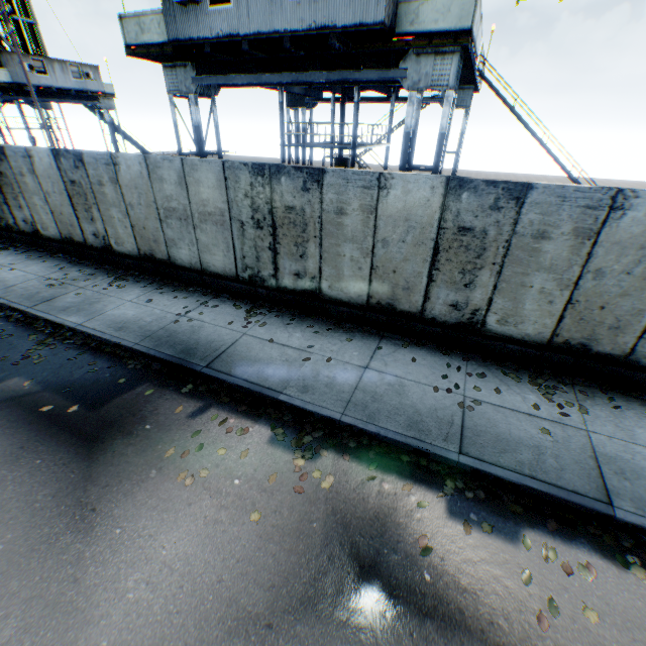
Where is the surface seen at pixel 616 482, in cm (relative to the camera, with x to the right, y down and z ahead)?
(408, 223, 449)

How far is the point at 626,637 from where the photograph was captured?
3266mm

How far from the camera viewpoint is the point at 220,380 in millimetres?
6211

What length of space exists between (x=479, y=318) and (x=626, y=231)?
2.58m

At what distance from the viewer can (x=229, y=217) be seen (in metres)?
7.98

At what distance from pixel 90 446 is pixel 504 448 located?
6.40 meters

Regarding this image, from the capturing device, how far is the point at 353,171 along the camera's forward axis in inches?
248

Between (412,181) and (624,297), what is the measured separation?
13.5 ft

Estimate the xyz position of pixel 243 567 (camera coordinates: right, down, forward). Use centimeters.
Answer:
(-91, 281, 371)

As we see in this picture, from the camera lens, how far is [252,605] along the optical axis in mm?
3420

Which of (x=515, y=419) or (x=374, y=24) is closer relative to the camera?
(x=515, y=419)

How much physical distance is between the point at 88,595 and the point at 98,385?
3.72 meters

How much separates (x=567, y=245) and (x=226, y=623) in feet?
23.2

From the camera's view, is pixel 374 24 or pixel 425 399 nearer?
pixel 425 399

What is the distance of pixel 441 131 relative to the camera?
9539 mm

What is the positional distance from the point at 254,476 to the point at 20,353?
20.5 feet

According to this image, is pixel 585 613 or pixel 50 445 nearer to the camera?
pixel 585 613

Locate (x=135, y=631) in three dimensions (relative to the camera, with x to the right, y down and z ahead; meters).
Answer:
(-1.87, 3.08, 3.22)

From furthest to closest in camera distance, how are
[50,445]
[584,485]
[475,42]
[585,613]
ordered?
[475,42], [50,445], [584,485], [585,613]

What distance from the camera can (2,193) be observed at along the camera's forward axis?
11.4 metres

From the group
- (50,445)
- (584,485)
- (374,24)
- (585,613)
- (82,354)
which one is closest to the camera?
(585,613)

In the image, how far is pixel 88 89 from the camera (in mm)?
26938

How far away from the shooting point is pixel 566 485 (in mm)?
4449
